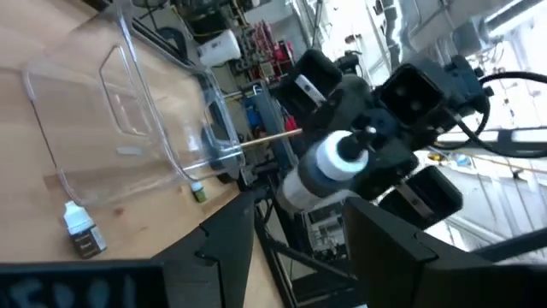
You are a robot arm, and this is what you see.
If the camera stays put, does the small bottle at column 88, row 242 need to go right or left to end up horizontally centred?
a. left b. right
b.
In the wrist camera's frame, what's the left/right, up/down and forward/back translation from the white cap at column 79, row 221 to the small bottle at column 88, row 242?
right: 0.6 centimetres / down: 1.6 centimetres / forward: 0.1 centimetres
